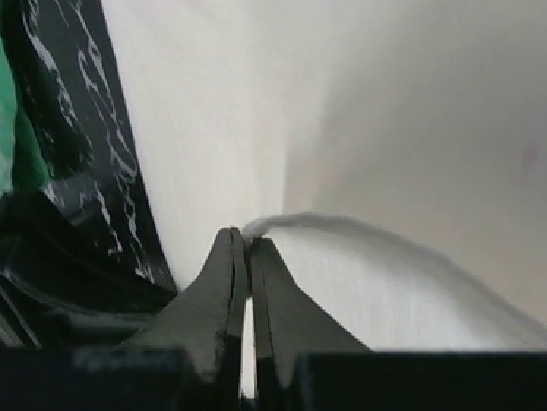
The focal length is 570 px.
[request] Compare the depth of the surface at <433, 79> and the surface at <351, 208>. Which is farther?
[reply] the surface at <351, 208>
[request] Could you estimate how far the surface at <41, 116> is from the camera in cm?
[reply] around 36.6 centimeters
[request] Work out whether the surface at <82, 173> or the surface at <421, 342> is the more distant one.
[reply] the surface at <82, 173>
[request] what is distance between the surface at <449, 312> and the surface at <41, 116>
Use cm.
[reply] around 29.5 centimeters
[request] What is the depth value of the surface at <449, 312> in cm?
[reply] around 17.1 centimeters
